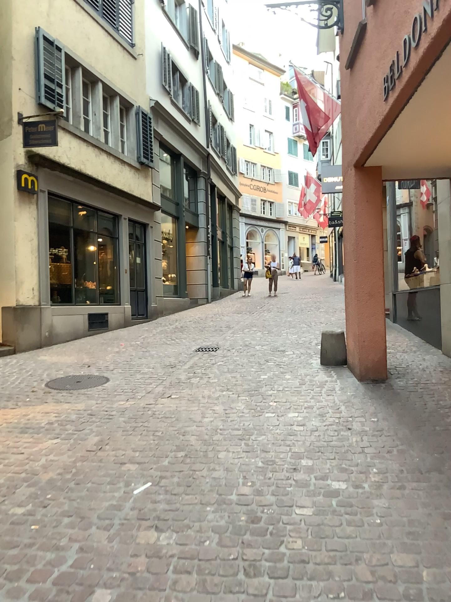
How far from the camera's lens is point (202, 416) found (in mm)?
4309

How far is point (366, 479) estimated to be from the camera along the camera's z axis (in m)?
2.90

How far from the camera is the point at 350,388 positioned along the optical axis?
4.89 metres

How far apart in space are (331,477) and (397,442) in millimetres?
743

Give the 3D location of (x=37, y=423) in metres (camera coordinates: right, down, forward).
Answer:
(-1.64, 1.13, 4.38)

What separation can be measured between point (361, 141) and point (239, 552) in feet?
11.8

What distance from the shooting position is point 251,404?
4.58 metres

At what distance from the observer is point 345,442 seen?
3504mm

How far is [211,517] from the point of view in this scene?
8.43 feet

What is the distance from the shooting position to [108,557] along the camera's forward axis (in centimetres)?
227

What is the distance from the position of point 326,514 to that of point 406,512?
1.31ft

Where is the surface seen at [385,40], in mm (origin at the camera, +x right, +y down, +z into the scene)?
(1151, -1821, 3586)

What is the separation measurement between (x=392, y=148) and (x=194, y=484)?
3346 millimetres

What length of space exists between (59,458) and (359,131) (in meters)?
3.71

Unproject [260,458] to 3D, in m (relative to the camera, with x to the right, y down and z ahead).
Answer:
(0.24, 1.08, 3.29)

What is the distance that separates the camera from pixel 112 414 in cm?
453

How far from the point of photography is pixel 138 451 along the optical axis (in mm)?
3559
